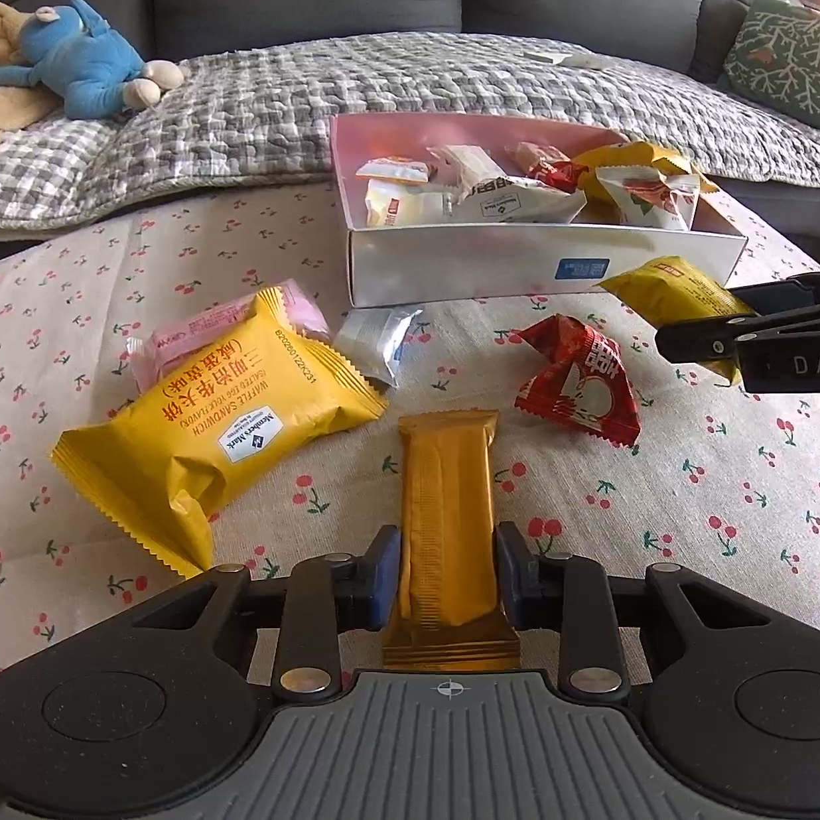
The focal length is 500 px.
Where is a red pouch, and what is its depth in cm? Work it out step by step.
Pixel: (584, 379)
Edge pixels: (562, 425), (597, 330)
Size in pixels = √((597 - 562)² + (425 - 330)²) = 101 px
True size ≈ 4.1 cm
Depth = focal length × true size / size in pixels = 500 × 4.1 / 101 = 20.3 cm
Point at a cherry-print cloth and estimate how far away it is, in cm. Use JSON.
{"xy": [783, 489], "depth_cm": 19.1}
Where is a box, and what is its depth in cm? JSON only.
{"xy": [518, 263], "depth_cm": 24.8}
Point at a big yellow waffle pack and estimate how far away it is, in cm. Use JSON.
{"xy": [213, 436], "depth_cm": 14.8}
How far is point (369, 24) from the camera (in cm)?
64.2
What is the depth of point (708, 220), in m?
0.299
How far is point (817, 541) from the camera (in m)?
0.173
